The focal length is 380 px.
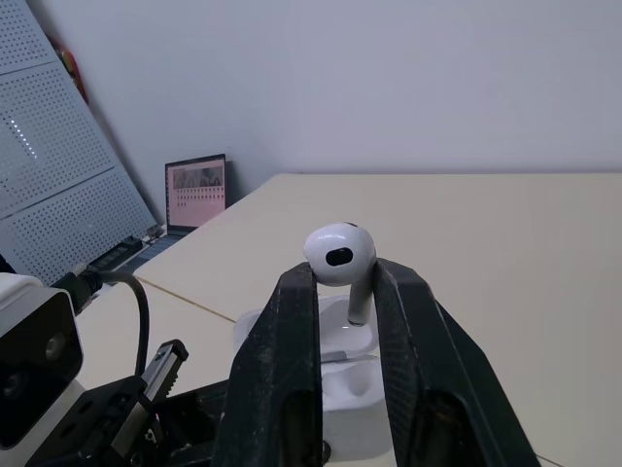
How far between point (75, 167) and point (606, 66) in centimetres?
138.8

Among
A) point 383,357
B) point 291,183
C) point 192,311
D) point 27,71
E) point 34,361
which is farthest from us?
point 27,71

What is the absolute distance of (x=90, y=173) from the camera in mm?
1272

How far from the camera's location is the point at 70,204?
124.1 cm

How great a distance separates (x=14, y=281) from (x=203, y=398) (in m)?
0.078

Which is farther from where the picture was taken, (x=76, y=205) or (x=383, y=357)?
(x=76, y=205)

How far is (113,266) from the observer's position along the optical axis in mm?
1056

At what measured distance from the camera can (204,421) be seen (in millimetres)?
148

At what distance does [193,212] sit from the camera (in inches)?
41.18

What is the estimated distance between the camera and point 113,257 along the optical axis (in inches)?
43.19

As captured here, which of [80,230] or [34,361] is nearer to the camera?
[34,361]

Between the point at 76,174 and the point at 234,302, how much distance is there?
105.6cm

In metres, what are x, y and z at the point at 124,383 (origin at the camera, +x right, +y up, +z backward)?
(-0.072, -0.057, -0.144)

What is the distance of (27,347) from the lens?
0.381 ft

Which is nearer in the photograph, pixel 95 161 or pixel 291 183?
pixel 291 183

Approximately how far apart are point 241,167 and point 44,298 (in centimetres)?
85.5

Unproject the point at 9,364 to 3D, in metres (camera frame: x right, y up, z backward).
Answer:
(-0.091, -0.038, -0.111)

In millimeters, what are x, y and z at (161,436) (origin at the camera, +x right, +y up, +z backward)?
(-57, -76, -142)

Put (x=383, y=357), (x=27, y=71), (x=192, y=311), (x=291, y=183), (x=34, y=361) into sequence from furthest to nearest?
1. (x=27, y=71)
2. (x=291, y=183)
3. (x=192, y=311)
4. (x=34, y=361)
5. (x=383, y=357)

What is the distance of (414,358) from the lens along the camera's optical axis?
0.064 metres

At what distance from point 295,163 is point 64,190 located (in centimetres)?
86.8

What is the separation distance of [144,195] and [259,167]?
2.260 ft

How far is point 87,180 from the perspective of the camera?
1267 mm
